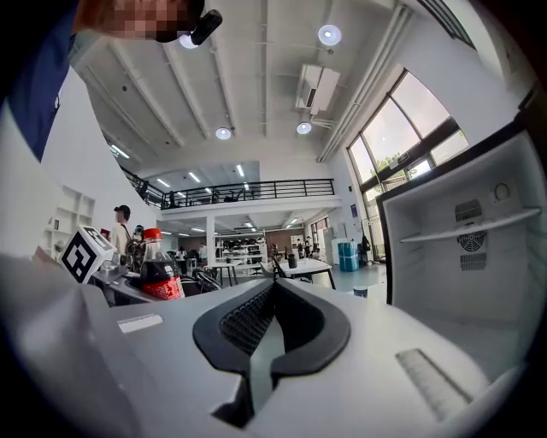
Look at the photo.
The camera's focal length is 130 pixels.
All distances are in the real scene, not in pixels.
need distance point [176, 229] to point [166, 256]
676 cm

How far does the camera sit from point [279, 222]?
614 cm

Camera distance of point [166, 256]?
17 cm

